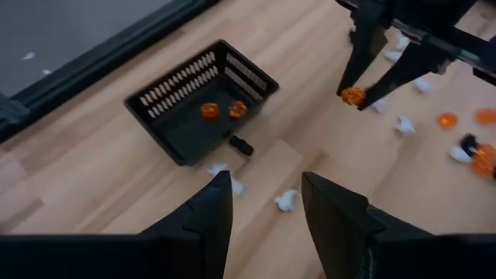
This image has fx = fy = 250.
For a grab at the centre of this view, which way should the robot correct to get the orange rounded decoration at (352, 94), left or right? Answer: right
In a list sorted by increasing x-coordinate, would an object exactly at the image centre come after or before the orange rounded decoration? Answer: before
